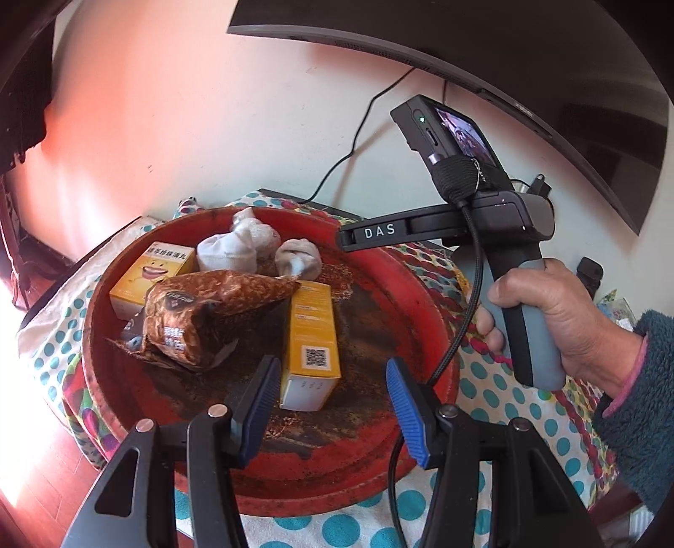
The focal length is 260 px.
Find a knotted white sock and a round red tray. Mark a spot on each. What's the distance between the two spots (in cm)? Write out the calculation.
Knotted white sock: at (298, 257), depth ≈ 25.9 cm
Round red tray: at (426, 304), depth ≈ 26.7 cm
Offset in the image plane ≈ 14.3 cm
Depth offset = 26.7 - 25.9 = 0.8 cm
Distance = √(offset in the image plane² + depth offset²) = √(14.3² + 0.8²) = 14.3 cm
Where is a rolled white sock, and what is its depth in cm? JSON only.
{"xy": [227, 253], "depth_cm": 22.3}
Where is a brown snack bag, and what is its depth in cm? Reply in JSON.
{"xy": [201, 312], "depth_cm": 12.6}
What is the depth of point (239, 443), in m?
0.064
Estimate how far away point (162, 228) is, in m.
0.231
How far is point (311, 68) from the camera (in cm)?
33.7
